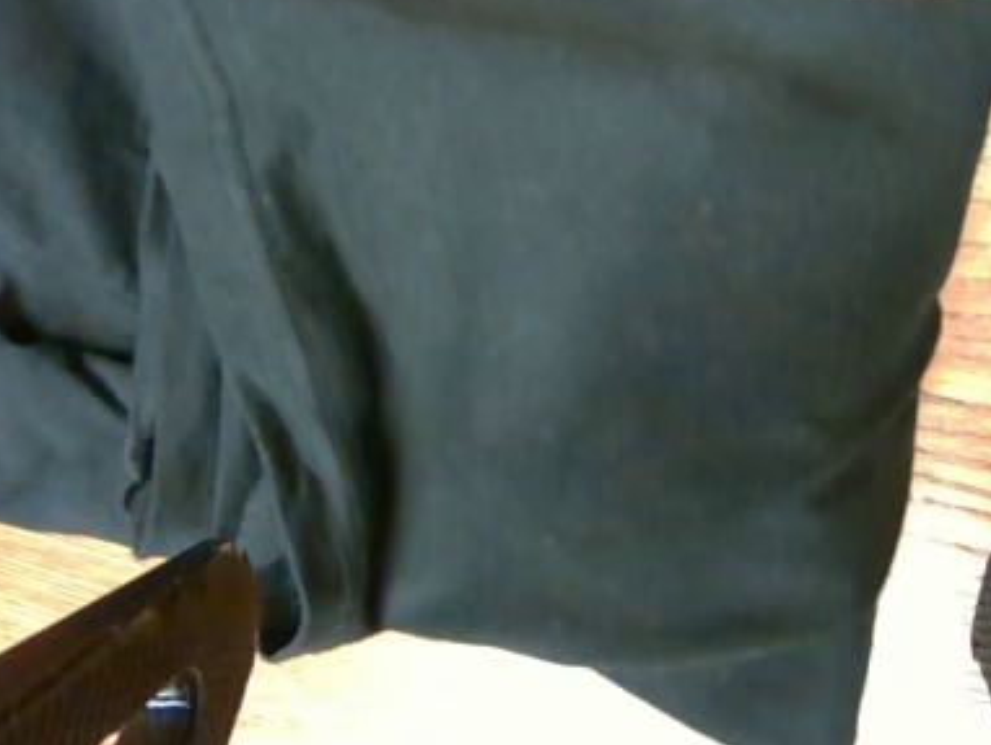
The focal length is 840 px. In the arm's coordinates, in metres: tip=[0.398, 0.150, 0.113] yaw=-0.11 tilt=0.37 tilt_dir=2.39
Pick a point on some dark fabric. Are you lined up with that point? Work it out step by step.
Dark fabric: pixel (390, 260)
Going straight down, the gripper lands at: (746, 352)
Offset right in the image ≈ -0.086 m
Offset up in the image ≈ 0.016 m
Image right, in the arm's axes = (cos(yaw), sin(yaw)) = (cos(-0.11), sin(-0.11)) = (0.994, -0.110)
Image up, in the arm's axes = (-sin(yaw), cos(yaw)) = (0.110, 0.994)
Move = offset right × image right + offset up × image up = -0.086 × (0.994, -0.110) + 0.016 × (0.110, 0.994) = (-0.084, 0.025) m
Goal = tip + move = (0.398, 0.150) + (-0.084, 0.025) = (0.314, 0.175) m
Length of the move = √((-0.084)² + 0.025²) = 0.088 m
Lined up (within 0.02 m)? 0.088 ≥ 0.02, so no
